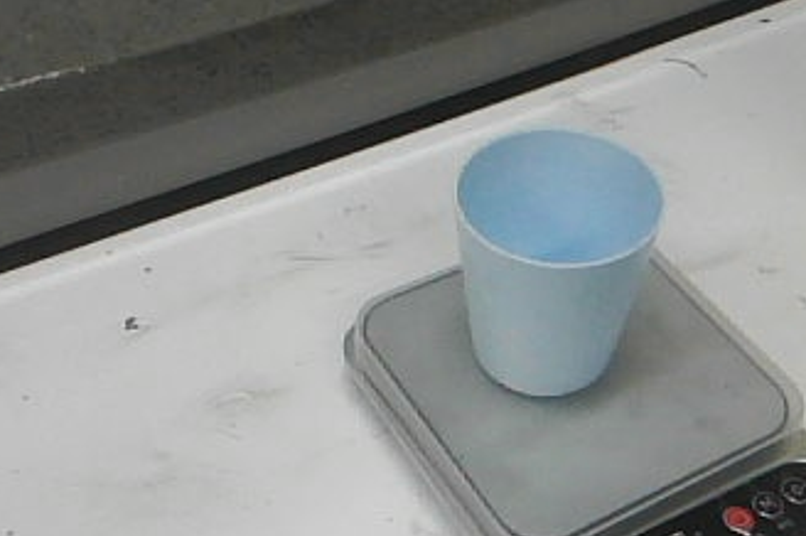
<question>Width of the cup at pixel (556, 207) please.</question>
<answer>6.4 centimeters</answer>
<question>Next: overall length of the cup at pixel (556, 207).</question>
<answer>9.9 centimeters</answer>
